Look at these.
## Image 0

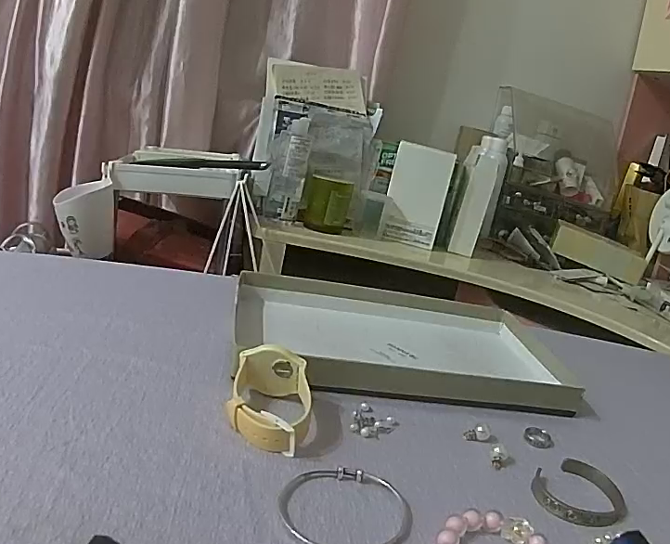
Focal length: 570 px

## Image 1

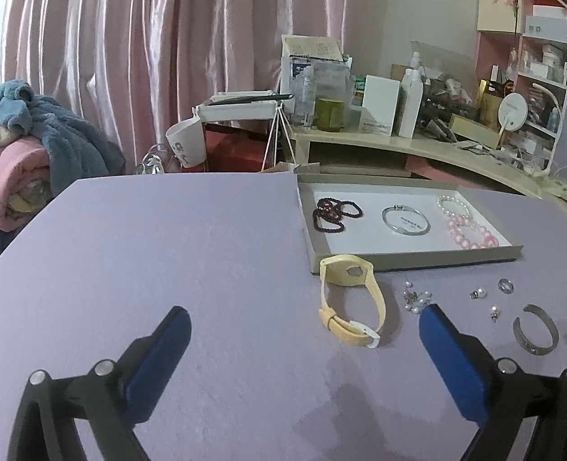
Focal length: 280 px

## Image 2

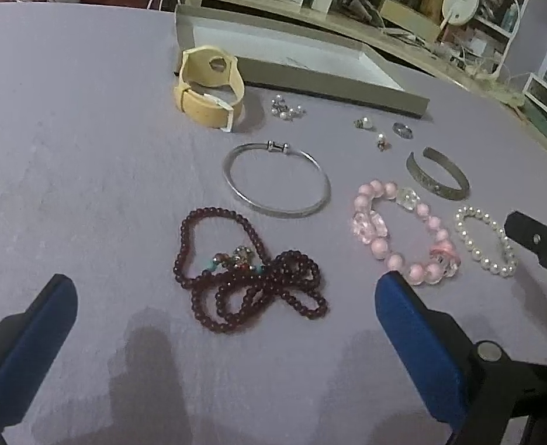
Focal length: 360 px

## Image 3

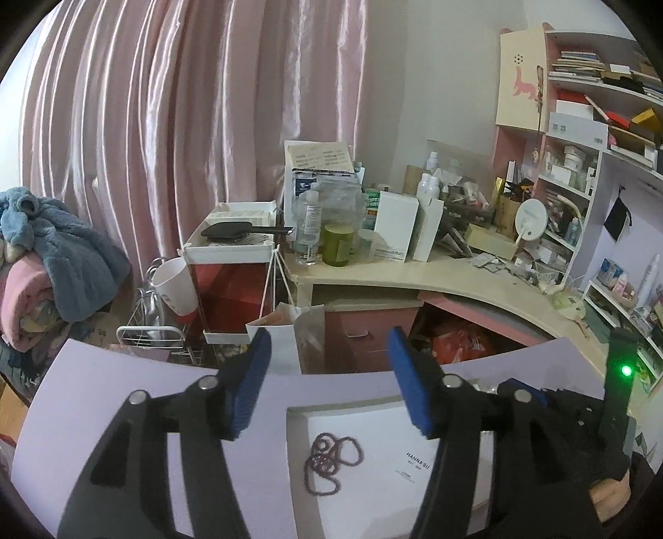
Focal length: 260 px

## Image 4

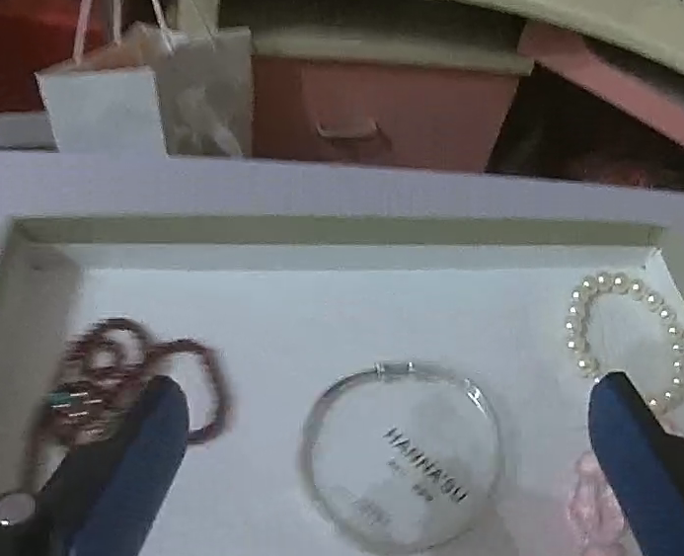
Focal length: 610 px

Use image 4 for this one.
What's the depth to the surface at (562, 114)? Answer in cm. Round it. 68 cm, roughly.
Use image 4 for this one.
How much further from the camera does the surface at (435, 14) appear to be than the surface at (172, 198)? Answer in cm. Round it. The gap is 35 cm.
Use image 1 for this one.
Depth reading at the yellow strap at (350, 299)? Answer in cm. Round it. Roughly 25 cm from the viewpoint.
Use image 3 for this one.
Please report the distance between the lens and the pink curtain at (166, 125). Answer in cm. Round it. The depth is 59 cm.
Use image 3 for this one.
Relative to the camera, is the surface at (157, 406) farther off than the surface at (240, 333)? No
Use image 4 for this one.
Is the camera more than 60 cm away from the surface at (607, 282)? No
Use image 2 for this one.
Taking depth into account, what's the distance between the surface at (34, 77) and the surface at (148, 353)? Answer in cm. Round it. That's roughly 25 cm.
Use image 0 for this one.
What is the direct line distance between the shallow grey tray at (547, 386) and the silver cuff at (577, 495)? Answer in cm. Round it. Somewhere around 12 cm.
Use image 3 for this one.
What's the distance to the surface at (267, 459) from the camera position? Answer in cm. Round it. Roughly 23 cm from the viewpoint.
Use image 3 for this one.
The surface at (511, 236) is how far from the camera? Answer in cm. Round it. It's 86 cm away.
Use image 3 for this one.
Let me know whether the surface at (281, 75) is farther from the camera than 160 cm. No
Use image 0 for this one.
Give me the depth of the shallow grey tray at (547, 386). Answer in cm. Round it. 44 cm from the camera.
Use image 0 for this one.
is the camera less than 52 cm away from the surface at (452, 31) No
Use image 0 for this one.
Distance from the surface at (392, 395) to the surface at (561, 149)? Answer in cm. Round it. I get 107 cm.
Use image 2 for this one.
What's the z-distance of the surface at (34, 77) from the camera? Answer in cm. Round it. It's 24 cm away.
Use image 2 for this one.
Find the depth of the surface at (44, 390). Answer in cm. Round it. The camera is 10 cm from the surface at (44, 390).
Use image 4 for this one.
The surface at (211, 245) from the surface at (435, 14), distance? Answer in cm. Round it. Close to 49 cm.
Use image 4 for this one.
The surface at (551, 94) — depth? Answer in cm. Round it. About 66 cm.
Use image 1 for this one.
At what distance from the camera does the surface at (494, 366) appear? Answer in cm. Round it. 6 cm.
